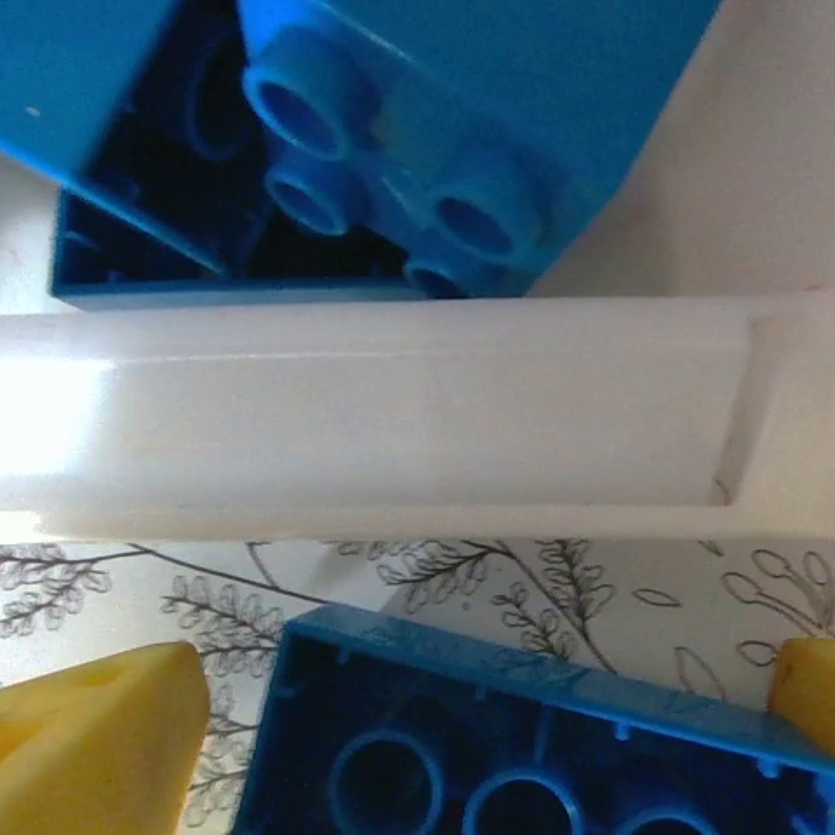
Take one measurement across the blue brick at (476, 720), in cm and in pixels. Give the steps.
Physical span ≈ 6.5 cm
Edge pixels: (263, 720), (781, 720)
Apparent span = 781 - 263 = 518 px
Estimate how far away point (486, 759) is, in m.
0.079
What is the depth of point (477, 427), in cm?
6.1
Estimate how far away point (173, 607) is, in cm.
10.2
